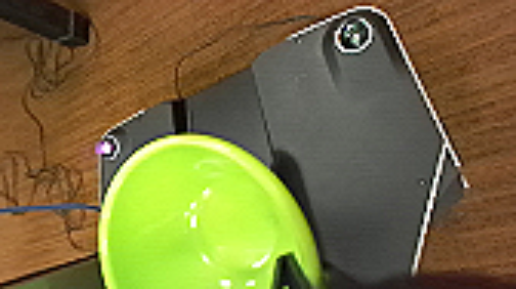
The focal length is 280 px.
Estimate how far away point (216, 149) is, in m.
0.138
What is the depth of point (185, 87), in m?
0.835
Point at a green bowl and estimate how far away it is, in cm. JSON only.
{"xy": [204, 216], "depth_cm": 17.1}
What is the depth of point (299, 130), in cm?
44.2
